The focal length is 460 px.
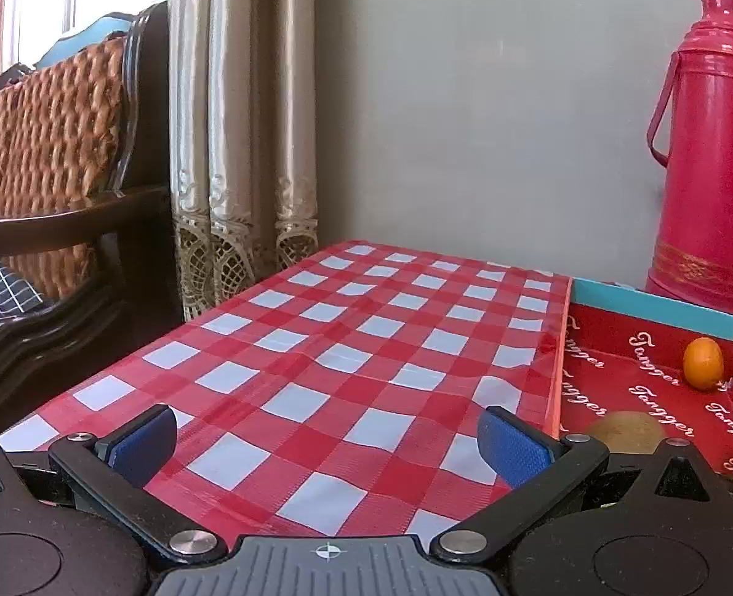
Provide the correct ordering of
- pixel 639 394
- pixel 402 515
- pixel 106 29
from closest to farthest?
1. pixel 402 515
2. pixel 639 394
3. pixel 106 29

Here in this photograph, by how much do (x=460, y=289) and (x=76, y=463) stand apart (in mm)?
432

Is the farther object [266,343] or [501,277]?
[501,277]

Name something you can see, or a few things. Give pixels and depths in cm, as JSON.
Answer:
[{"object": "box", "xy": [655, 313], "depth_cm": 32.1}]

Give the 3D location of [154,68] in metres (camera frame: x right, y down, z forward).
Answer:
(-0.328, -0.367, 0.607)

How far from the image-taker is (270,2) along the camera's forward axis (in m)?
0.532

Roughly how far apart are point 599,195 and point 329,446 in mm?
477

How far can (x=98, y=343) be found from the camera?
23.85 inches

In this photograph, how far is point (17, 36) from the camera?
3.706 feet

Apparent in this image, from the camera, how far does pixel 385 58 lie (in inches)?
23.00

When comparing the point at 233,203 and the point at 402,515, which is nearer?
the point at 402,515

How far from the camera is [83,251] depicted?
24.88 inches

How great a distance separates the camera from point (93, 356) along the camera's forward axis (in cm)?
59.8

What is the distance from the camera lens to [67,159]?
0.659m

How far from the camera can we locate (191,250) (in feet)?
1.995

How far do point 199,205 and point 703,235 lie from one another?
1.984ft

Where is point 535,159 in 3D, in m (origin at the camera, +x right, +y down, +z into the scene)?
(0.220, -0.177, 0.549)

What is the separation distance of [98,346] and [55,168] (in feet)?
1.188
